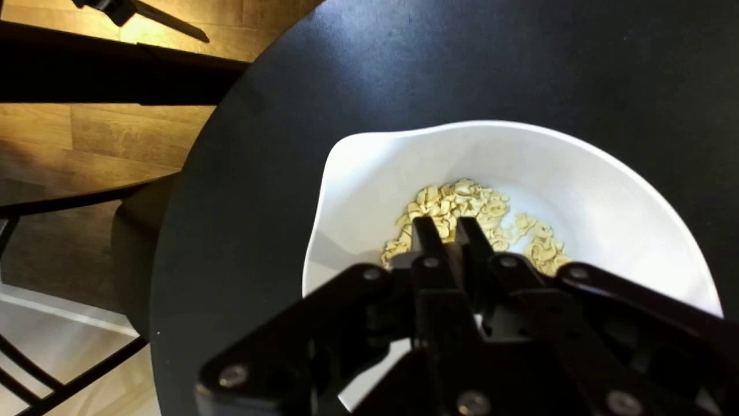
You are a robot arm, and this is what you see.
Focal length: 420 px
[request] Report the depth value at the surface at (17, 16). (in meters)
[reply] approx. 1.61 meters
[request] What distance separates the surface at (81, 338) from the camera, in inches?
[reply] approx. 68 inches
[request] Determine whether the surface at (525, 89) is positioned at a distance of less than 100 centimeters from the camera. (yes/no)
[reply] yes
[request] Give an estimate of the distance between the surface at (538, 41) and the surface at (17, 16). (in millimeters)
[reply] approx. 2006 millimeters
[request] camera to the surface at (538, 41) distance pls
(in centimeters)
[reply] approx. 41 centimeters
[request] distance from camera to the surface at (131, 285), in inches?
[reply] approx. 42 inches
